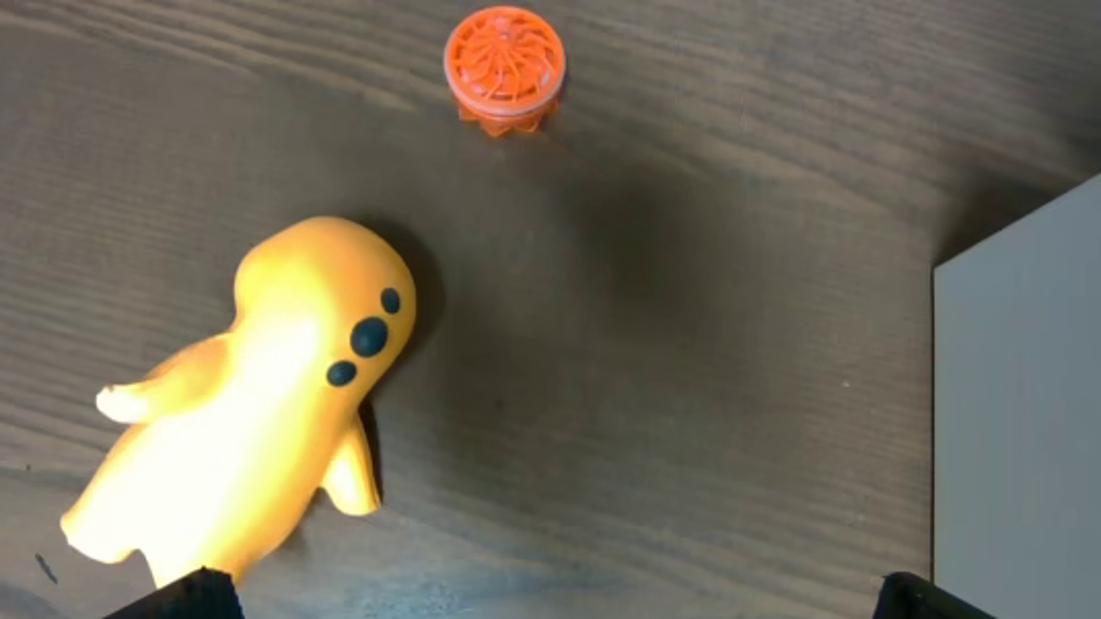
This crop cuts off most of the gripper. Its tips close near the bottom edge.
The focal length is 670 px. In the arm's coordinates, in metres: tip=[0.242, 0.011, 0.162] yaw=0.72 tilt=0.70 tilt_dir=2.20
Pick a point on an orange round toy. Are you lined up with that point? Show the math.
Orange round toy: pixel (503, 48)
Going straight down, the gripper lands at: (510, 559)
Gap right in the image ≈ -0.008 m
Gap up in the image ≈ 0.209 m
Image right, in the arm's axes = (cos(yaw), sin(yaw)) = (cos(0.72), sin(0.72)) = (0.752, 0.659)
Image up, in the arm's axes = (-sin(yaw), cos(yaw)) = (-0.659, 0.752)
Move = gap right × image right + gap up × image up = -0.008 × (0.752, 0.659) + 0.209 × (-0.659, 0.752) = (-0.144, 0.152) m
New position = tip + move = (0.242, 0.011) + (-0.144, 0.152) = (0.098, 0.163) m
Distance to move = √((-0.144)² + 0.152²) = 0.209 m
Lined up (within 0.02 m)? 0.209 ≥ 0.02, so no
